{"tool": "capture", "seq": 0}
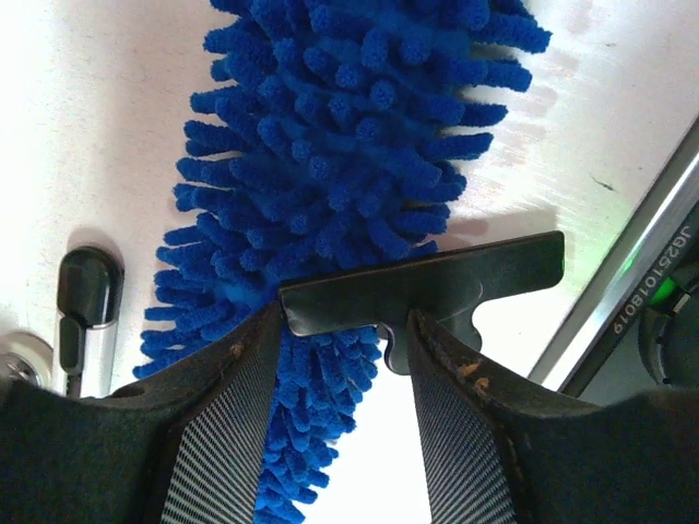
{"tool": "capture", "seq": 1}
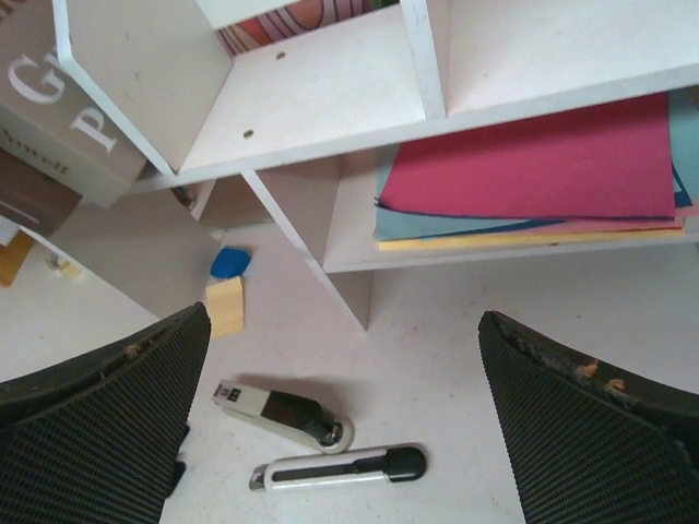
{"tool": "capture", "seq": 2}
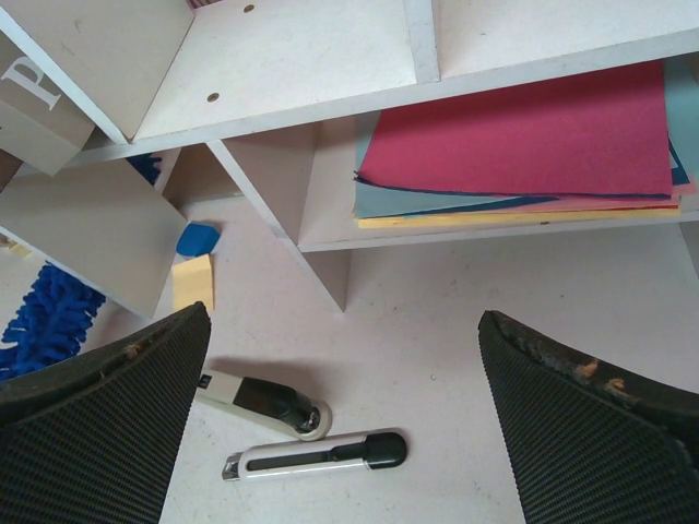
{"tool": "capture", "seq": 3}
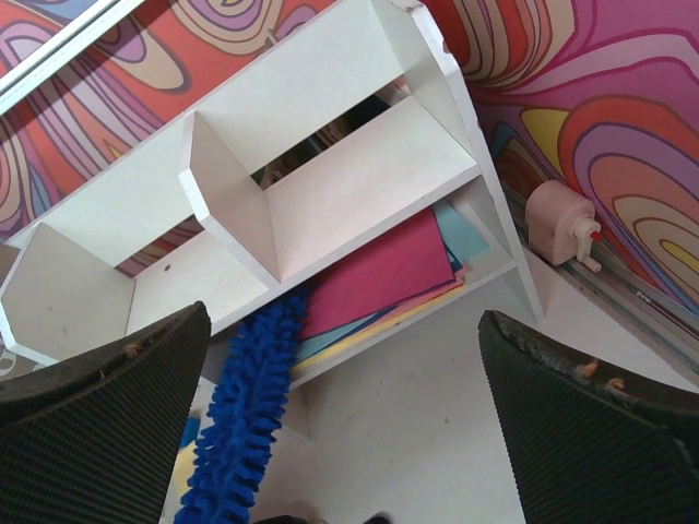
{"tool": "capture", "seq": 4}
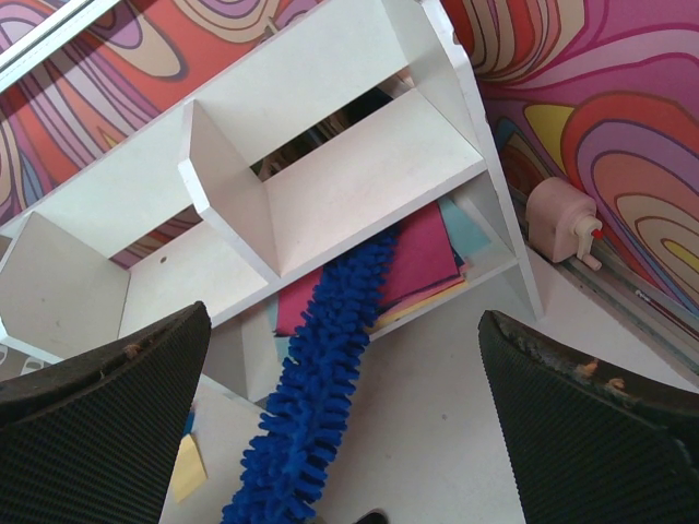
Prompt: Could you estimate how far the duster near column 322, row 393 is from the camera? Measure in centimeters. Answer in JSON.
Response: {"answer_cm": 36.4}

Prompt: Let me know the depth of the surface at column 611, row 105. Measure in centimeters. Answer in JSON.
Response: {"answer_cm": 36.0}

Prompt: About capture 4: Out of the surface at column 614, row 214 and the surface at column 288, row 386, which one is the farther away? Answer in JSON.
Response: {"answer": "surface at column 614, row 214"}

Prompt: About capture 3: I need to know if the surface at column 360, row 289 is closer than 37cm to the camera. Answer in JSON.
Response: {"answer": false}

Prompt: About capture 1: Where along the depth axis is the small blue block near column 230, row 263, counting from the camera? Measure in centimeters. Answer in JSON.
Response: {"answer_cm": 57.7}

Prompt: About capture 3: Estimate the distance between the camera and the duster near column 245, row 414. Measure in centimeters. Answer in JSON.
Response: {"answer_cm": 37.6}

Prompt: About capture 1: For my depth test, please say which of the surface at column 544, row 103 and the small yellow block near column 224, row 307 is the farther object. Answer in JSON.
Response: {"answer": "small yellow block near column 224, row 307"}

